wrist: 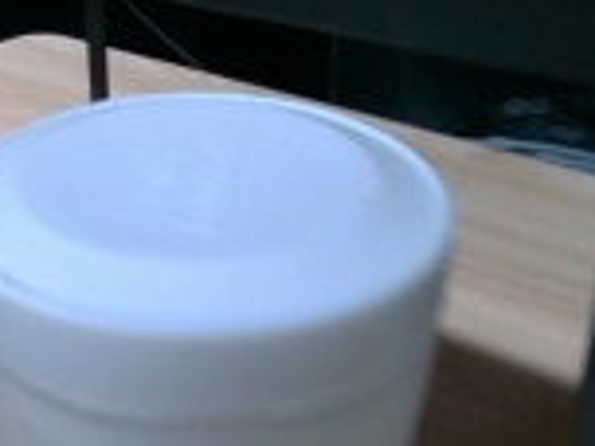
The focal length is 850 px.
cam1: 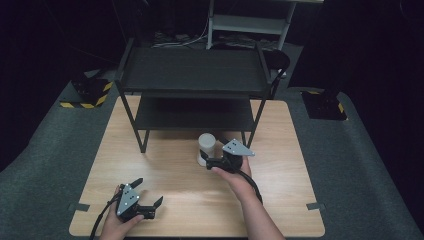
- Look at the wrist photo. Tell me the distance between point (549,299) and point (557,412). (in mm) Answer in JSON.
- {"answer_mm": 50}
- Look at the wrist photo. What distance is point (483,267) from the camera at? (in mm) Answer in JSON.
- {"answer_mm": 282}
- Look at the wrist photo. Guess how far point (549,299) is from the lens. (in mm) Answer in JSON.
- {"answer_mm": 268}
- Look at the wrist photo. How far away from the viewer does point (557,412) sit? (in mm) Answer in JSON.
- {"answer_mm": 226}
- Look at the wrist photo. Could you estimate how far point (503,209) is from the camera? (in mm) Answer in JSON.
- {"answer_mm": 315}
